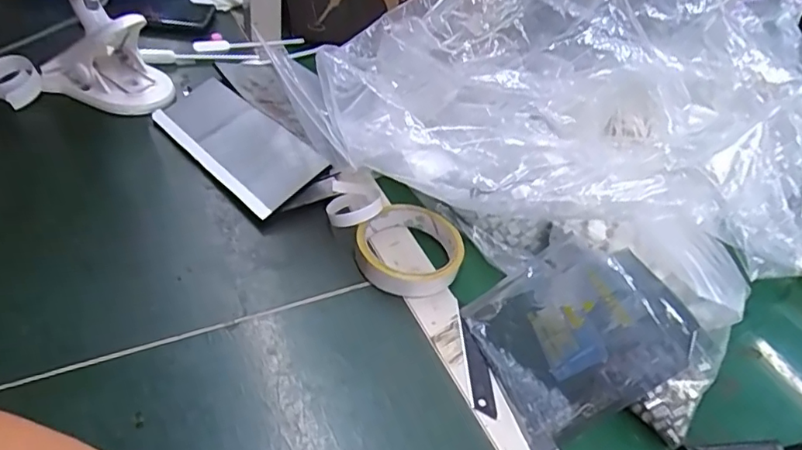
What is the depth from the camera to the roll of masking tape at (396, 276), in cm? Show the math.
Edges: (354, 250), (464, 250)
True size parallel to the image plane ≈ 9.5 cm
Apparent size = 464 − 354 = 110 px
Focal length ≈ 560 px
Depth = focal length × true size ÷ apparent size = 560 × 9.5 ÷ 110 = 48.4 cm
